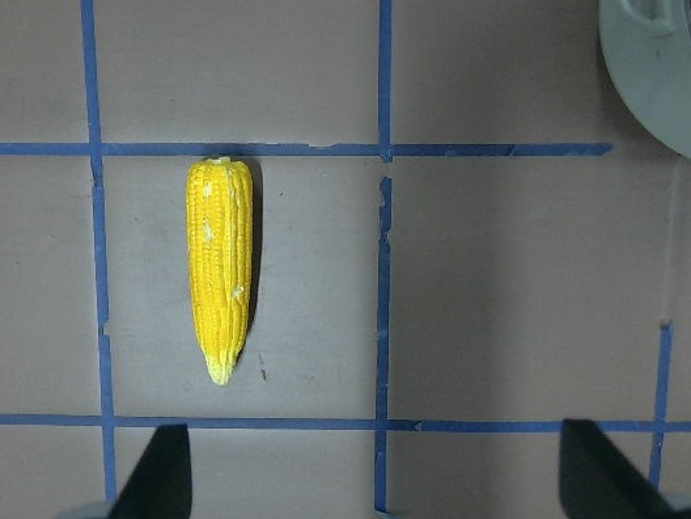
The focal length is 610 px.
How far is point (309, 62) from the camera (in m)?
0.484
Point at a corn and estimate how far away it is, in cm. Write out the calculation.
Location: (219, 190)
Opposite edges: (219, 159), (219, 384)
Size in pixels = 384 - 159 = 225 px
True size ≈ 18.4 cm
Depth = focal length × true size / size in pixels = 610 × 18.4 / 225 = 49.9 cm
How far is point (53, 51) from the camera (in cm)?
48.7
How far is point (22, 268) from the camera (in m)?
0.513
